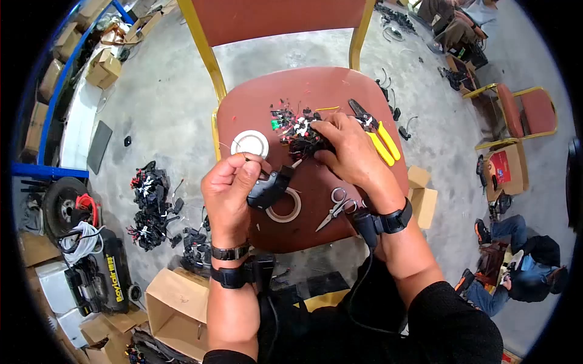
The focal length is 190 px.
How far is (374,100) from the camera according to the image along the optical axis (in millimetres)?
370

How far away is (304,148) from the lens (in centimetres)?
34.6

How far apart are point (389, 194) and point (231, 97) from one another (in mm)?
356

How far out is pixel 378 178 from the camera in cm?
27.2

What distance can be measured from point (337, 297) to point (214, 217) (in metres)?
0.555

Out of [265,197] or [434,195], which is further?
[434,195]

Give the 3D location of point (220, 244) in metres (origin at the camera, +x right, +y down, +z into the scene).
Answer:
(-0.104, 0.081, 0.231)

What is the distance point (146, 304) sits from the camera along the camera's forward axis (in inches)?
17.82

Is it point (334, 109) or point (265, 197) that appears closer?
point (265, 197)

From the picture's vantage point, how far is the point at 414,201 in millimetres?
802

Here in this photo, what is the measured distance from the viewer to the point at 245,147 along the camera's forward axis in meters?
0.328

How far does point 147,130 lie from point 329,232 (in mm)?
1037

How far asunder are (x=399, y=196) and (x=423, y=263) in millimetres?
135

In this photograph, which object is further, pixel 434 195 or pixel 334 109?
pixel 434 195

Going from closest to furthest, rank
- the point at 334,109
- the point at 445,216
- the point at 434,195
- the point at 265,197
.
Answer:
1. the point at 265,197
2. the point at 334,109
3. the point at 434,195
4. the point at 445,216

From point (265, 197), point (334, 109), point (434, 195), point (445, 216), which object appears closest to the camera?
point (265, 197)

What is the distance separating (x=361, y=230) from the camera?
301 millimetres

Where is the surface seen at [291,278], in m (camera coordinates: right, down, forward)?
(-0.023, 0.434, 0.790)

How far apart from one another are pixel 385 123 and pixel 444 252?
1.030 meters

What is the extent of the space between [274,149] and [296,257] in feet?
2.017

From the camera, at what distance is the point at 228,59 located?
2.585 ft

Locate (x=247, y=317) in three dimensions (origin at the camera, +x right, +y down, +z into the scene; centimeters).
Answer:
(-7.9, 21.8, 24.2)

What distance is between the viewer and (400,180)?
1.183ft
